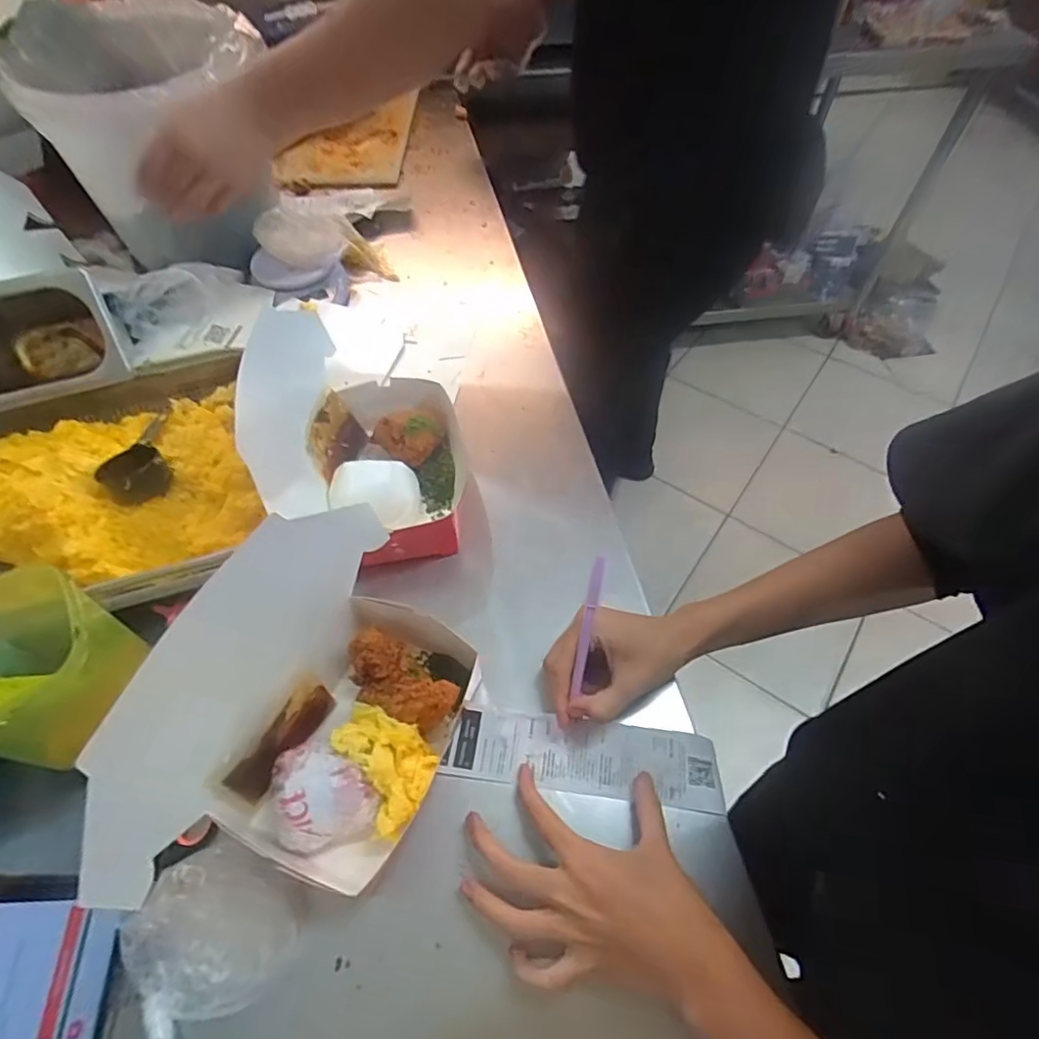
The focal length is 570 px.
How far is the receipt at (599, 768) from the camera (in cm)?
44.9
